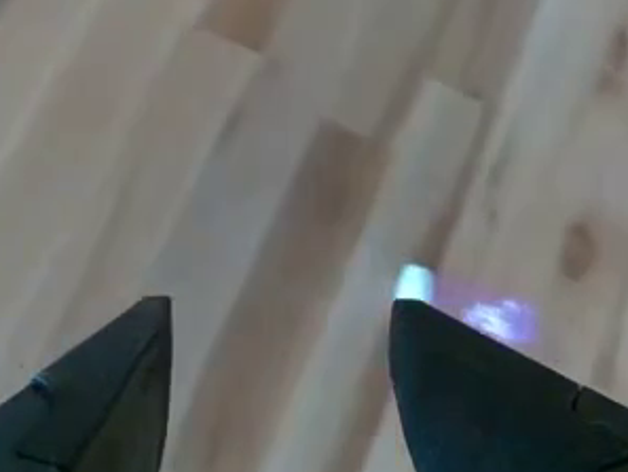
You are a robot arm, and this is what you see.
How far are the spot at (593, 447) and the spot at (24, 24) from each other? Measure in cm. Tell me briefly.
approx 35.9 centimeters
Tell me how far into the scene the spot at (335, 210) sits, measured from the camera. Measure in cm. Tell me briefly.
Depth: 35.7 centimeters.
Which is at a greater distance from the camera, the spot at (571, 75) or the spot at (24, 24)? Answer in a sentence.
The spot at (571, 75) sits farther back.
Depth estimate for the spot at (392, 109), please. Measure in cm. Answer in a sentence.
That's 37.7 centimeters.
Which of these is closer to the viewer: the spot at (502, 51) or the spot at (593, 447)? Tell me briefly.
The spot at (593, 447), I think.
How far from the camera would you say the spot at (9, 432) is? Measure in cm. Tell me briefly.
6.0 centimeters or so.
